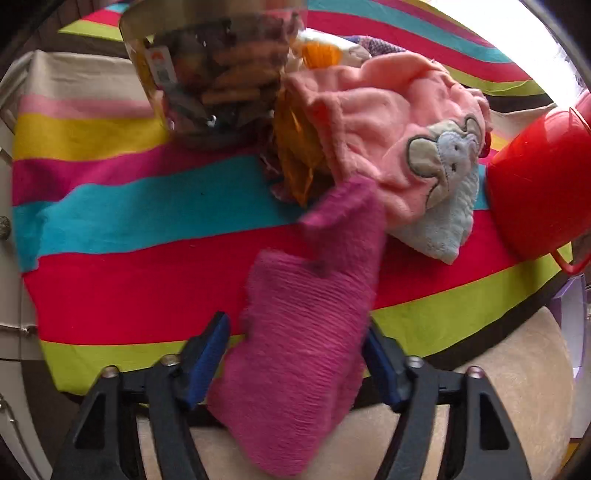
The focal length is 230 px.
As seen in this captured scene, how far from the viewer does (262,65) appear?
0.390ft

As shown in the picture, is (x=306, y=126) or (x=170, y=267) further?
(x=170, y=267)

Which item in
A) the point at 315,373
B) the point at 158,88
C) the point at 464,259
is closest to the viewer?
the point at 315,373

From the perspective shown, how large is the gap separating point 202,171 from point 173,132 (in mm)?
47

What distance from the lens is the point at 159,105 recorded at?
126 mm

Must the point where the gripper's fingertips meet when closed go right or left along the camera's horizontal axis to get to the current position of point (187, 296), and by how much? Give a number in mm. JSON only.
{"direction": "left", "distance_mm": 68}

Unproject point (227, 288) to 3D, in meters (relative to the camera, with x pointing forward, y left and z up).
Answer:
(0.143, 0.042, -0.022)

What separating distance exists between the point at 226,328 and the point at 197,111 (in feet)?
0.488

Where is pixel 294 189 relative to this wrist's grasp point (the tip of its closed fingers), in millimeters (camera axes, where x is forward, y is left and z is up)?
(11, -2, 76)

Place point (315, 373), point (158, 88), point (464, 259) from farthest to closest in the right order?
point (464, 259)
point (158, 88)
point (315, 373)

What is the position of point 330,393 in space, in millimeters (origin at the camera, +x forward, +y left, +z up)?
(81, -16, -58)

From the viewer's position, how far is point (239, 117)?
14.7cm

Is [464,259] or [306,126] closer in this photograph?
[306,126]

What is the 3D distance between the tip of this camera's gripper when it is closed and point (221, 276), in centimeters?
5.2

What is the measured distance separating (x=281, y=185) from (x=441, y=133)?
0.115 m

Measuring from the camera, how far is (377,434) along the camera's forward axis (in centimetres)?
11.9

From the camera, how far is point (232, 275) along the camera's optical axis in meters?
0.146

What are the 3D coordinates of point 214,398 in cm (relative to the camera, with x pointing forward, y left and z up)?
(10.2, 4.3, -7.9)

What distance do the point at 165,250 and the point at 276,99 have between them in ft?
0.452

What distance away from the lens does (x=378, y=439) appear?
4.64 inches

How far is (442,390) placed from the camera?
61 millimetres

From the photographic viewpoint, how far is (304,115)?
12.1 centimetres

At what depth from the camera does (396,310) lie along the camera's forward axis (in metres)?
0.148

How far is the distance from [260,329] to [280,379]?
2.3 centimetres

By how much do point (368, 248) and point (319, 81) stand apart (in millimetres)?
124

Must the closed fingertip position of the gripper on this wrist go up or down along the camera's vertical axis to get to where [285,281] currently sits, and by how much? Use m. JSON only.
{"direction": "up", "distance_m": 0.024}
